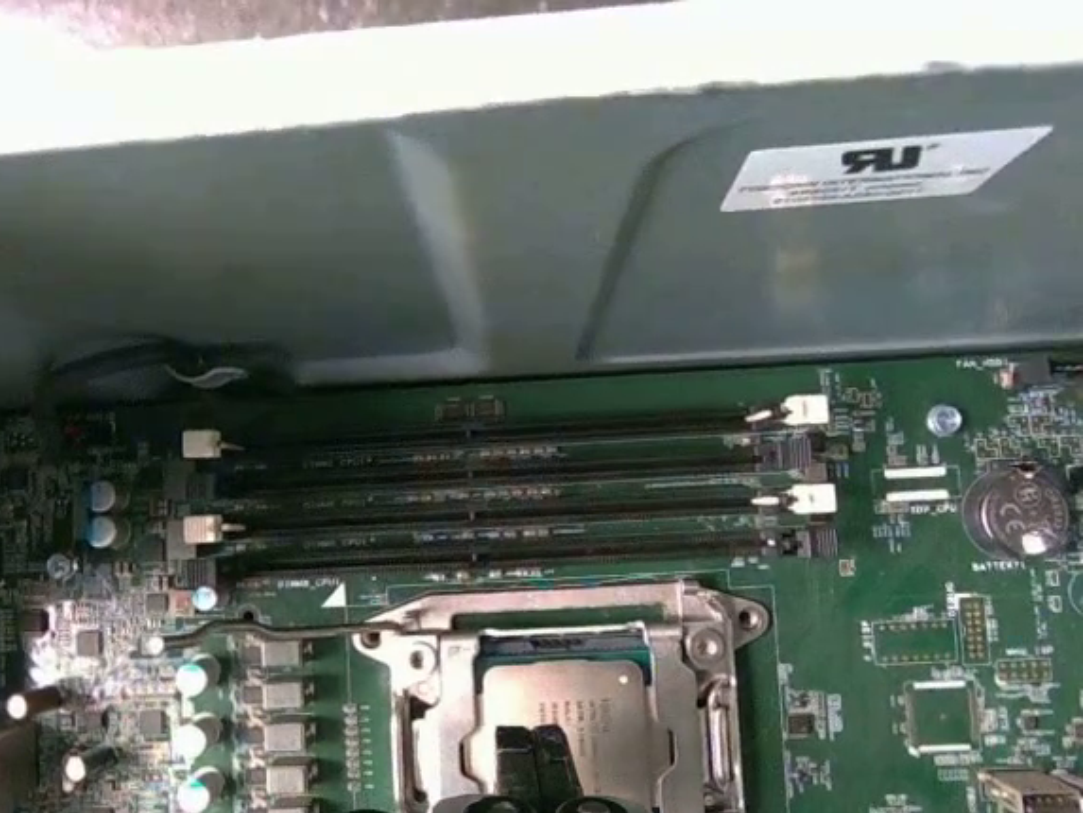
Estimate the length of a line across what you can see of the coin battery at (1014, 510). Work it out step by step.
Physical span: about 2.3 cm
Edge pixels: (1011, 465), (1019, 559)
Span in pixels = sqrt((1019 - 1011)^2 + (559 - 465)^2) = 94 px
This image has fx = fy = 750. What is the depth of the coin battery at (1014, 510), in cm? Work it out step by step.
Distance from the camera = focal length * physical span / span in pixels = 750 * 2.3 / 94 = 18.4 cm
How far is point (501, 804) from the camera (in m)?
0.108
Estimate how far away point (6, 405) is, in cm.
19.8
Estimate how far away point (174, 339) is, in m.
0.158
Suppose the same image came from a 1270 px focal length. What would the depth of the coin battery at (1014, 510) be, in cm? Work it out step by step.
Distance from the camera = focal length * physical span / span in pixels = 1270 * 2.3 / 94 = 31.1 cm
